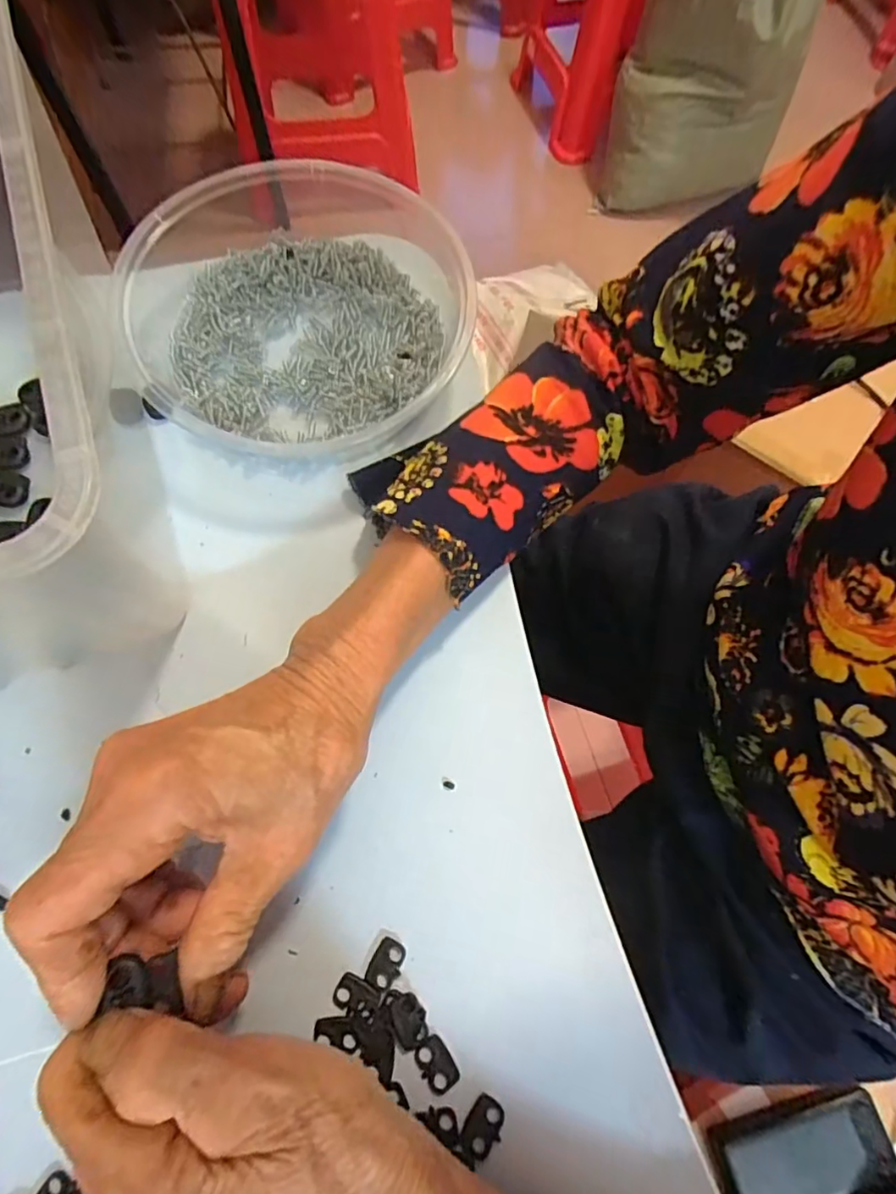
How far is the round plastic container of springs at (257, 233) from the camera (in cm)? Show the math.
Edges: (116, 296), (477, 296)
Actual size: about 19.9 cm
Size in the image = 477 - 116 = 361 px
Focal length: about 560 px
Depth = focal length * actual size / size in the image = 560 * 19.9 / 361 = 30.9 cm
